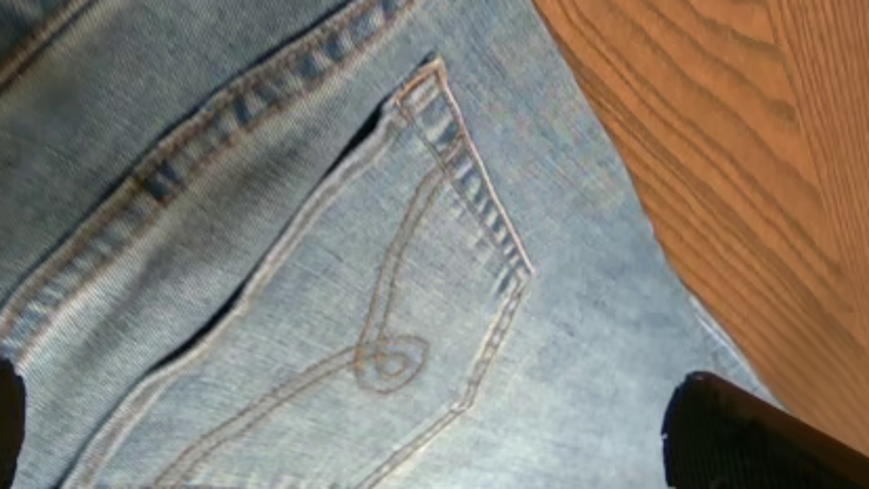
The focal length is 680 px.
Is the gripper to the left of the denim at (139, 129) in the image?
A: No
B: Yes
A
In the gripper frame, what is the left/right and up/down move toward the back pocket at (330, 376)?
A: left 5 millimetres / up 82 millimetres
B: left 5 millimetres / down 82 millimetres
B
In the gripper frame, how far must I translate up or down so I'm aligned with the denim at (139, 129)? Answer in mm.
up 10 millimetres
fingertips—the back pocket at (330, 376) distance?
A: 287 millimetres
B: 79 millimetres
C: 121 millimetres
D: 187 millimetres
C
